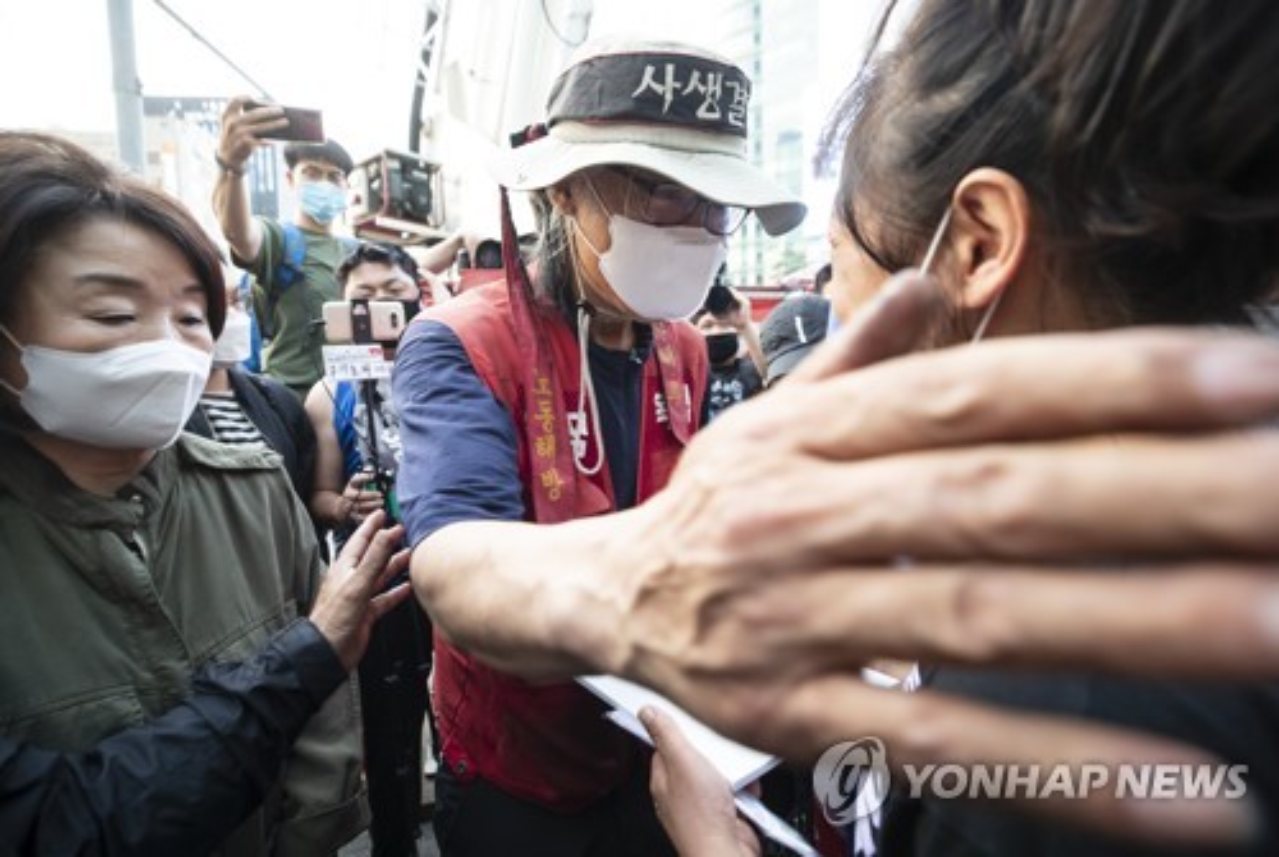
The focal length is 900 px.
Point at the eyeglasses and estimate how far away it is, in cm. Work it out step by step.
Pixel: (679, 205)
Edges: (610, 167), (740, 223)
Size in pixels = sqrt((740 - 610)**2 + (223 - 167)**2) = 142 px
Actual size ~ 15.6 cm
Depth = focal length * actual size / size in pixels = 900 * 15.6 / 142 = 98.9 cm
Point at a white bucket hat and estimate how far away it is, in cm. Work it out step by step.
Pixel: (653, 126)
Edges: (548, 106), (801, 203)
Size in pixels = sqrt((801 - 548)**2 + (203 - 106)**2) = 271 px
Actual size ~ 28.3 cm
Depth = focal length * actual size / size in pixels = 900 * 28.3 / 271 = 94.0 cm
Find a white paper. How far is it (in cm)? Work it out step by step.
Pixel: (689, 725)
Edges: (581, 676), (763, 773)
Size in pixels = sqrt((763 - 581)**2 + (773 - 676)**2) = 206 px
Actual size ~ 20.1 cm
Depth = focal length * actual size / size in pixels = 900 * 20.1 / 206 = 87.8 cm
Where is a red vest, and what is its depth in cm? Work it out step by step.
Pixel: (502, 704)
Edges: (523, 796), (574, 336)
Size in pixels = sqrt((574 - 523)**2 + (796 - 336)**2) = 463 px
Actual size ~ 50.0 cm
Depth = focal length * actual size / size in pixels = 900 * 50.0 / 463 = 97.2 cm
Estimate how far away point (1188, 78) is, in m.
0.482
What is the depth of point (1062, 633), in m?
0.370
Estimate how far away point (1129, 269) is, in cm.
54.5
